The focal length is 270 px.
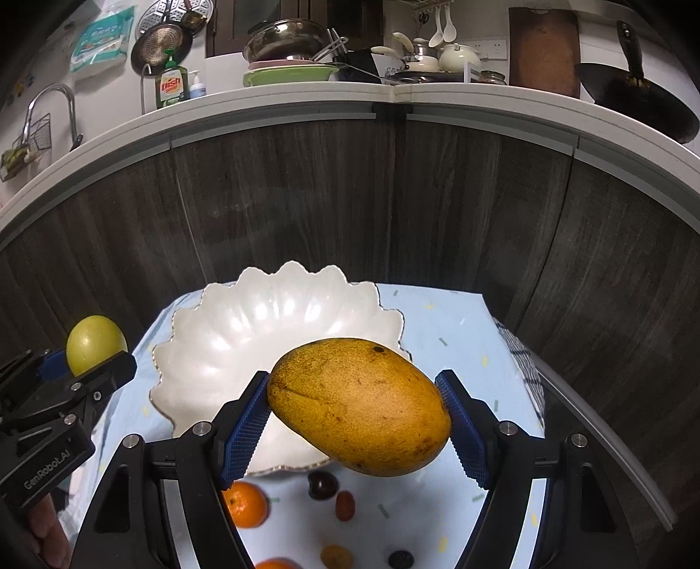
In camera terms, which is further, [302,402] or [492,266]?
[492,266]

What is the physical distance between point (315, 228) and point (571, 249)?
46.5 centimetres

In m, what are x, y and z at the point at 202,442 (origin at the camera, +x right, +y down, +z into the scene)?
(-0.046, 0.042, 0.063)

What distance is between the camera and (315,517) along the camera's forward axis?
17.9cm

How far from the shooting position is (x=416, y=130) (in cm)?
43.3

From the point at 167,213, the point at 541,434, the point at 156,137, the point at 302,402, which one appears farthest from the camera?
the point at 167,213

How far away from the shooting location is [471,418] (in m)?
0.076

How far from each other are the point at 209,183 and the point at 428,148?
1.296 feet

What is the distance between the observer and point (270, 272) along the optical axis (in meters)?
0.544

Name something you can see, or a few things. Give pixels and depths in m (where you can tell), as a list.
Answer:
- small red fruit [344, 505]: 0.181 m
- bowl [227, 341]: 0.326 m
- checked towel [525, 372]: 0.290 m
- yellow-orange mango [358, 405]: 0.080 m
- dark plum [322, 485]: 0.190 m
- apple [94, 343]

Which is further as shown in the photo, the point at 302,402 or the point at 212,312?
the point at 212,312

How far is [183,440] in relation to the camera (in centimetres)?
6.2

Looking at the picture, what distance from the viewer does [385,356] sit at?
0.095m

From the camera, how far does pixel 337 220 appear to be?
0.554 metres

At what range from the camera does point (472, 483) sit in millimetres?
193

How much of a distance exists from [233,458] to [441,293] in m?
0.397

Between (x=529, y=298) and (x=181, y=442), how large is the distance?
43.5 centimetres

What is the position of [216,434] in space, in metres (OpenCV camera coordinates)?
(-0.044, 0.042, 0.069)
